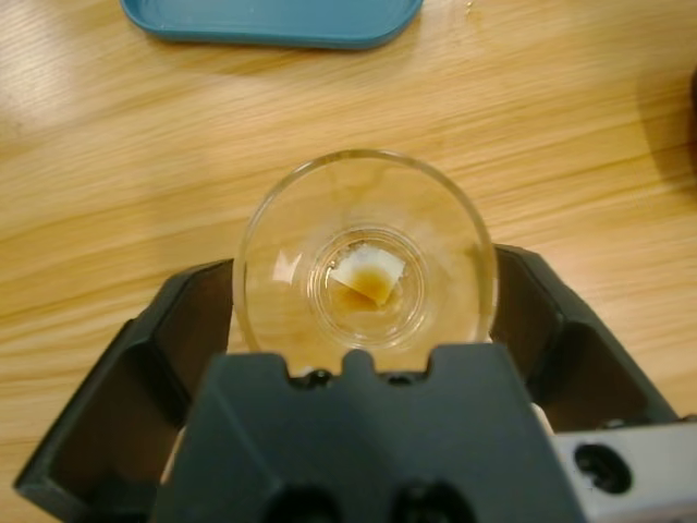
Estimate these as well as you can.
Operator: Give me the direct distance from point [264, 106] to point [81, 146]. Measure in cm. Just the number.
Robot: 11.0
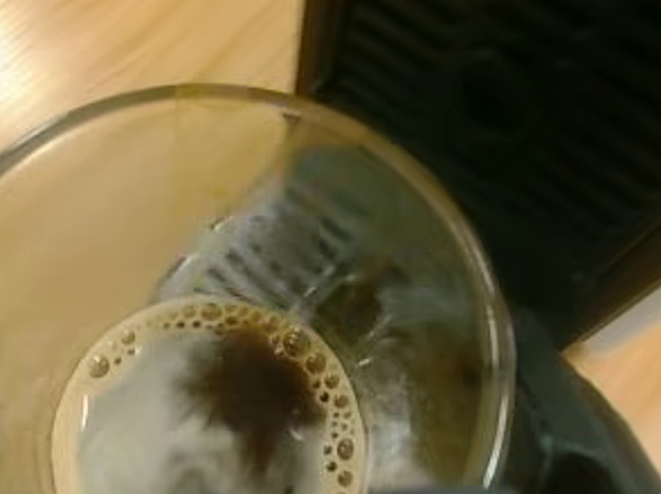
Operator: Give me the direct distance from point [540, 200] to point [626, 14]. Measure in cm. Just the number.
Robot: 4.1
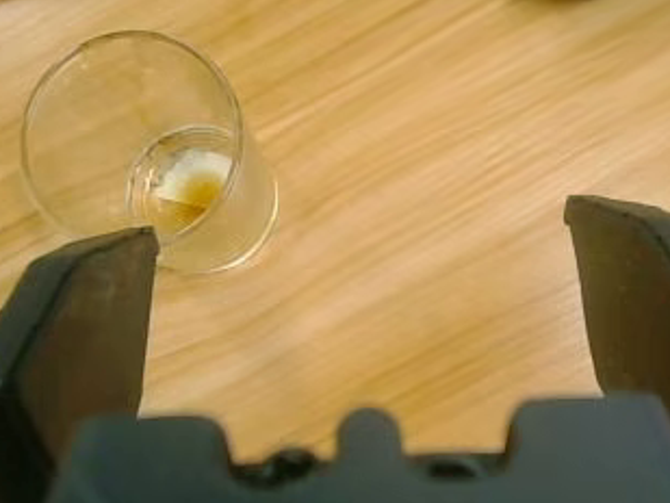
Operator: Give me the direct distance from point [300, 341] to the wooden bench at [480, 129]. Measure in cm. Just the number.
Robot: 12.1
